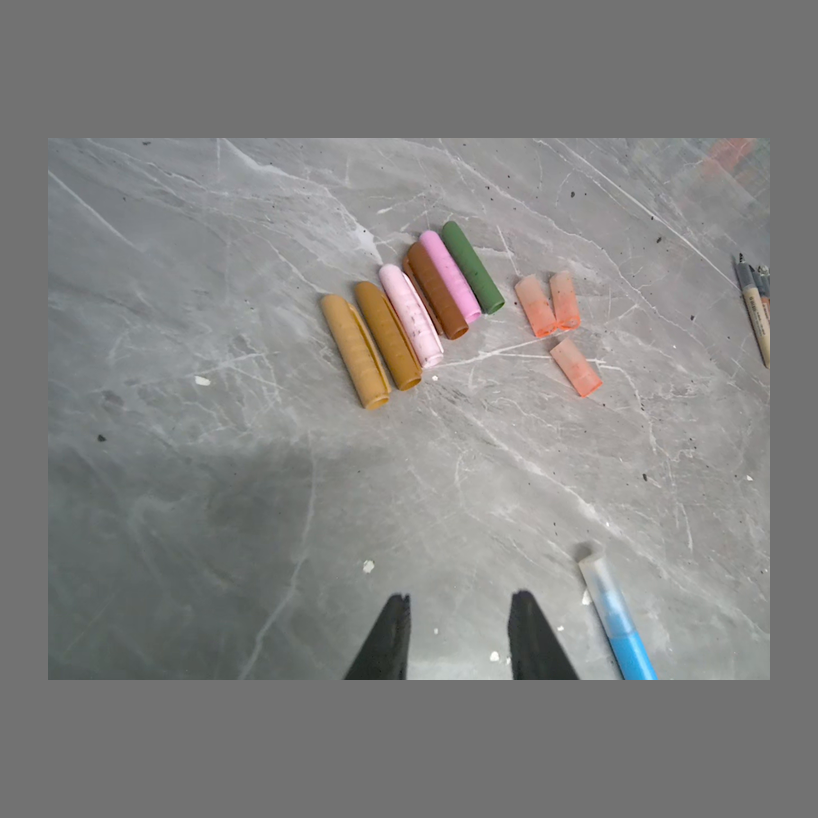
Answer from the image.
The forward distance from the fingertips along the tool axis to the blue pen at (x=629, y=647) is 54 mm.
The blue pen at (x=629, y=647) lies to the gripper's right.
